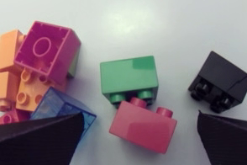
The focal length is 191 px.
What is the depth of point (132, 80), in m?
0.104
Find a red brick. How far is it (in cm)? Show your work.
Location: (144, 126)
Edges: (116, 113), (172, 135)
Size in the image = sqrt((172 - 116)^2 + (135 - 113)^2) = 60 px
Physical size: about 3.1 cm
Distance = focal length * physical size / size in the image = 191 * 3.1 / 60 = 9.9 cm
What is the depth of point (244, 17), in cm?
15.5
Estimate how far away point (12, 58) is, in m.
0.114
